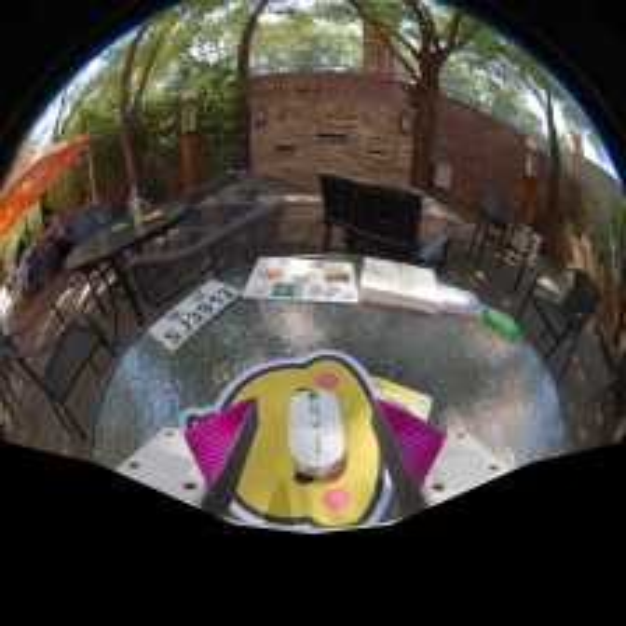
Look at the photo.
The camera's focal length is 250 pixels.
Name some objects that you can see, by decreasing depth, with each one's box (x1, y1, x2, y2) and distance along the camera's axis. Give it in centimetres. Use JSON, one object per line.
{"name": "black metal chair", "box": [179, 170, 263, 240], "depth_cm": 201.5}
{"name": "black metal chair", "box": [467, 190, 534, 293], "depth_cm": 193.6}
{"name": "black wooden chair", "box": [319, 170, 453, 274], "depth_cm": 90.5}
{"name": "black metal chair", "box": [129, 198, 285, 307], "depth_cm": 67.3}
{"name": "sticker sheet", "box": [243, 257, 358, 305], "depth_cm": 48.9}
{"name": "green plastic package", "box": [483, 307, 520, 338], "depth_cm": 37.7}
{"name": "black patio table", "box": [89, 296, 567, 470], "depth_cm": 29.0}
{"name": "white computer mouse", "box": [288, 391, 347, 475], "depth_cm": 21.1}
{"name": "yellow mouse pad", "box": [179, 349, 391, 528], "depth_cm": 19.1}

